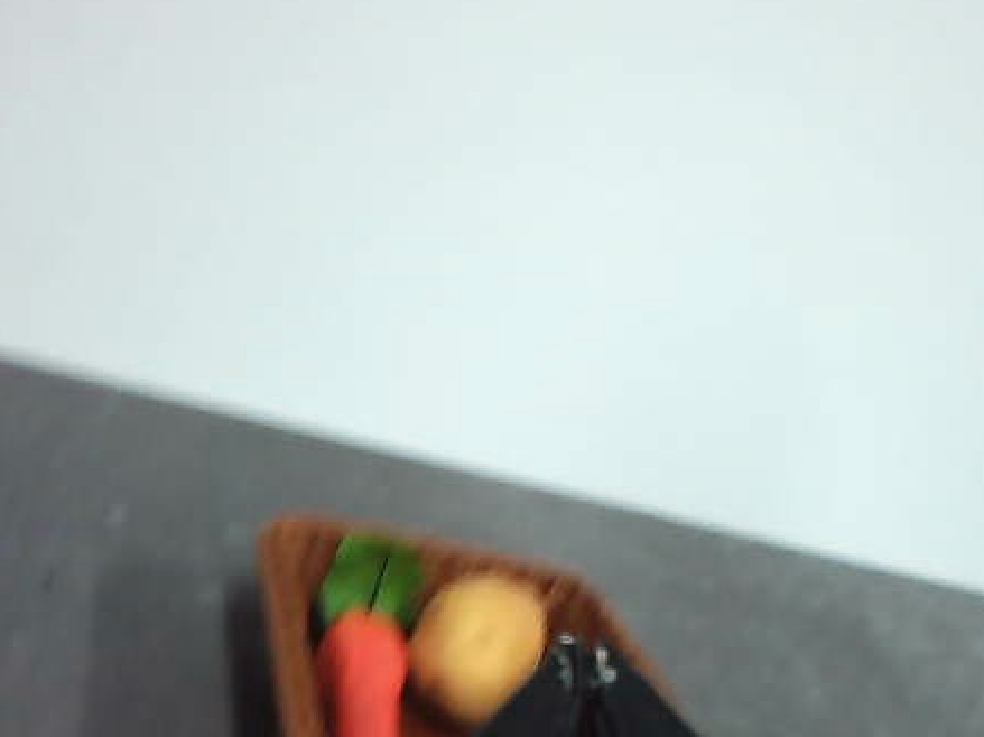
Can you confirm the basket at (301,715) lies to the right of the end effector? No.
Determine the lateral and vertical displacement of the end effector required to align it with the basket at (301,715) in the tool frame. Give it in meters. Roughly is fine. It's 0.10 m to the left and 0.14 m down in the gripper's frame.
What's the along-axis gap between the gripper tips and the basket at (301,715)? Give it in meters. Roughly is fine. 0.20 m from the fingertips.
